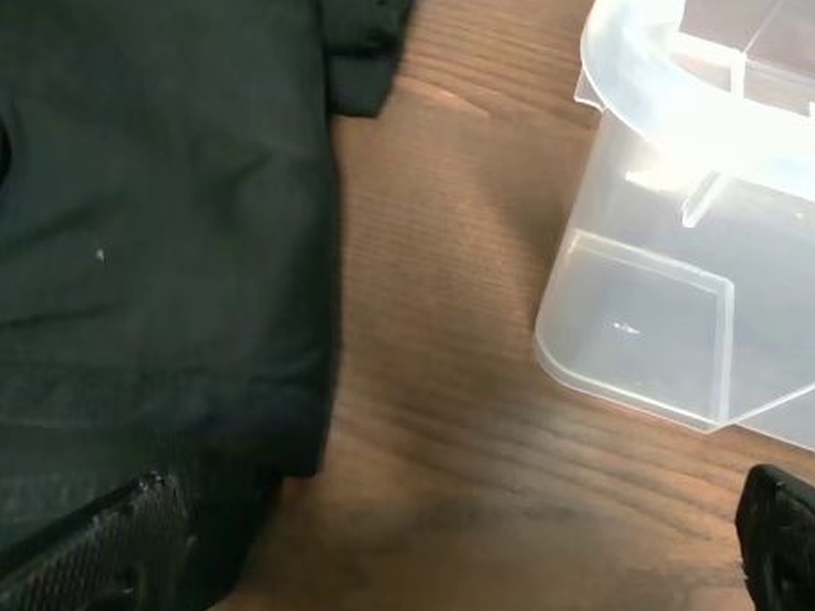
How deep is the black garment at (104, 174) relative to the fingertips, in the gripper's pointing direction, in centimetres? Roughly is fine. 17 centimetres.
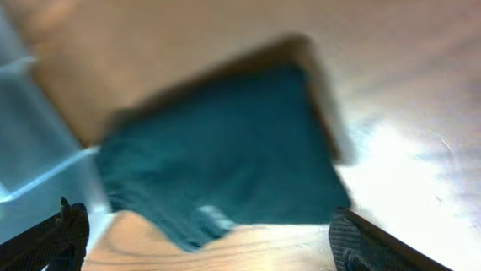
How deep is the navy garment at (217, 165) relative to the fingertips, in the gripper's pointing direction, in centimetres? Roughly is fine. 10 centimetres.
